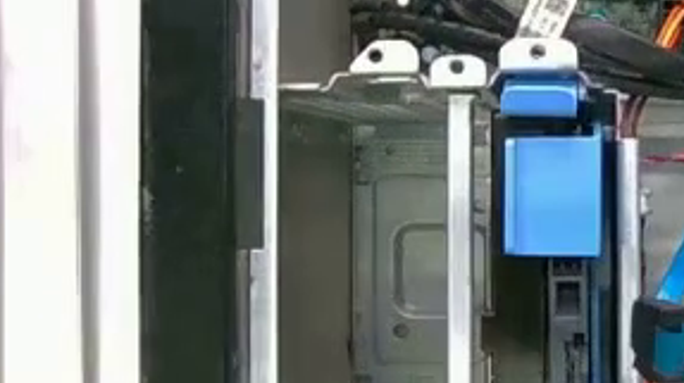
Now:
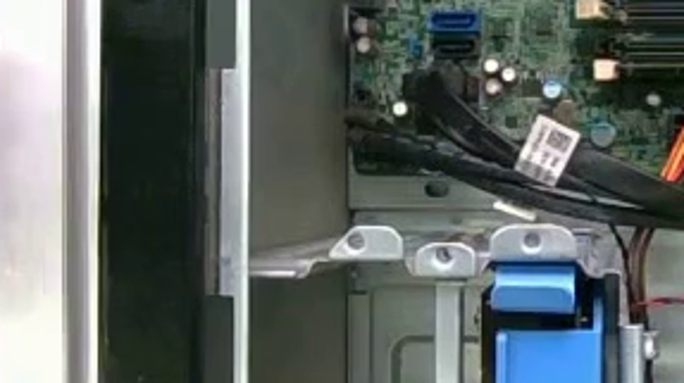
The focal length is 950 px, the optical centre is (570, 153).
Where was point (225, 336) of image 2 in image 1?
[256, 137]
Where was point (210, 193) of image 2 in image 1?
[243, 4]
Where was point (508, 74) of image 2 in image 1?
out of view
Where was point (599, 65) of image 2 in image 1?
out of view
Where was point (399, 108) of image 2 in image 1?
out of view
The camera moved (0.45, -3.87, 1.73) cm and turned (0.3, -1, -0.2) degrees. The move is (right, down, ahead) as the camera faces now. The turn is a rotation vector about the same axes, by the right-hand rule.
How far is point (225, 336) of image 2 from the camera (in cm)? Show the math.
Same point in image 1: (256, 137)
Lens distortion: small
Without the rotation = (256, 137) rotated by (-0.3, 1, 0.2) degrees = (274, 141)
Disparity in y = 141 - 336 = -195 px
Pixels from centre = 141 - 153 = -12 px
Depth = (focal length × move down - pixels from centre × move ahead) / disparity = (950 × (-3.87) - (-12) × 1.73) / (-195) = (-3676.5 - (-20.76)) / (-195) = -3655.74 / (-195) = 18.7 cm
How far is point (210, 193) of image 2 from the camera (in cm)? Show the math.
Same point in image 1: (243, 4)
Lens distortion: small
Without the rotation = (243, 4) rotated by (-0.3, 1, 0.2) degrees = (262, 9)
Disparity in y = 9 - 193 = -184 px
Pixels from centre = 9 - 153 = -144 px
Depth = (focal length × move down - pixels from centre × move ahead) / disparity = (950 × (-3.87) - (-144) × 1.73) / (-184) = (-3676.5 - (-249.12)) / (-184) = -3427.38 / (-184) = 18.6 cm
